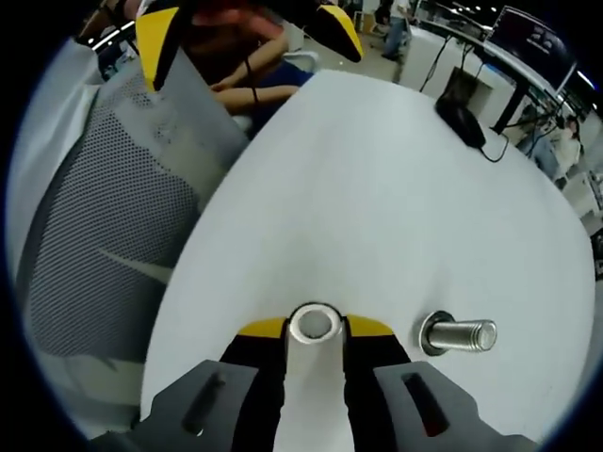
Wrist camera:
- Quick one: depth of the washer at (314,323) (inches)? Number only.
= 5.1
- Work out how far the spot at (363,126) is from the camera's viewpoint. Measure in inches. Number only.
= 8.6
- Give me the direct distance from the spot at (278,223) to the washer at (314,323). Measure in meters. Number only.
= 0.086
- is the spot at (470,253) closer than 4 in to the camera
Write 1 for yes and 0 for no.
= 0
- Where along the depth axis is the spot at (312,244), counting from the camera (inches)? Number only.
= 6.3
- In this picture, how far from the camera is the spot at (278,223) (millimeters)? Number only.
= 168
